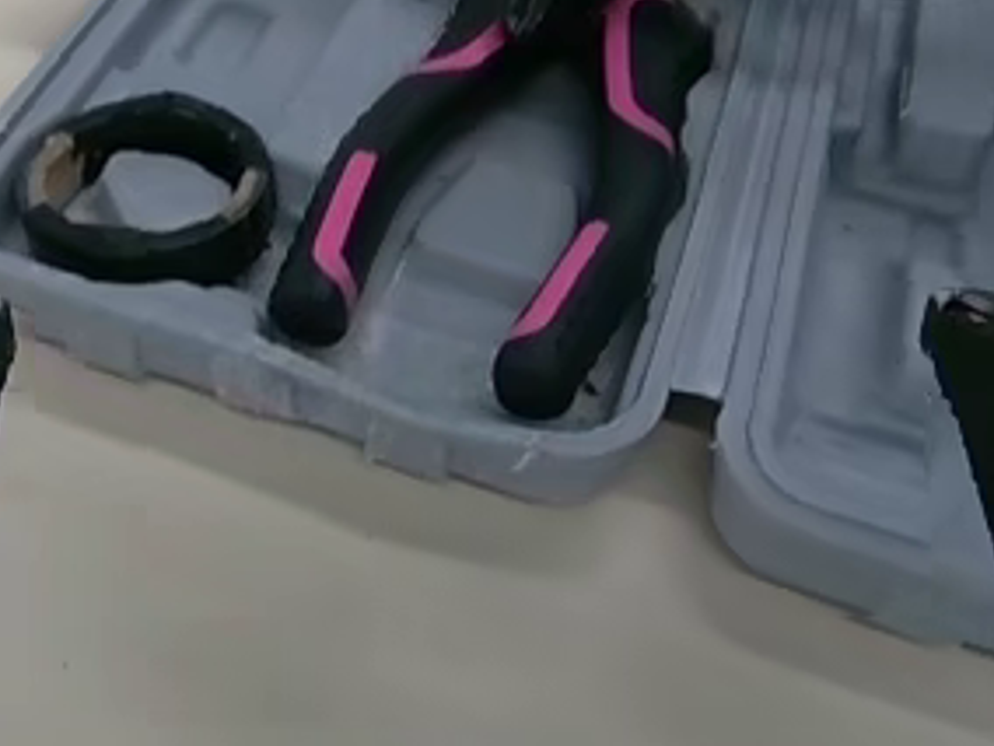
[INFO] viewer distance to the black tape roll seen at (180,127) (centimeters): 24.3
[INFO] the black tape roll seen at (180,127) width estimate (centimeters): 4.3
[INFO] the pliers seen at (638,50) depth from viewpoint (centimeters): 25.0
